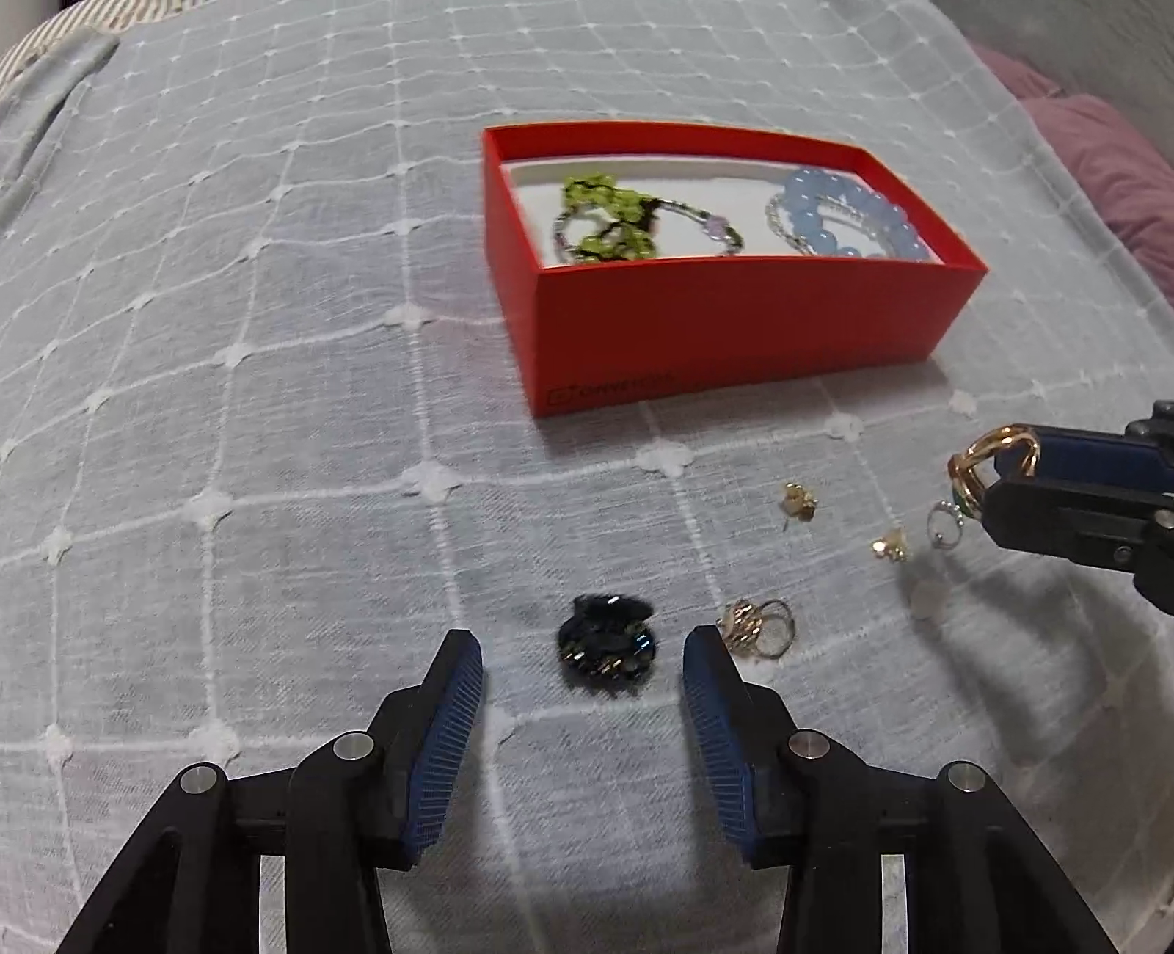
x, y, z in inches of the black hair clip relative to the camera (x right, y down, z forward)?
(0.2, 1.3, 4.8)

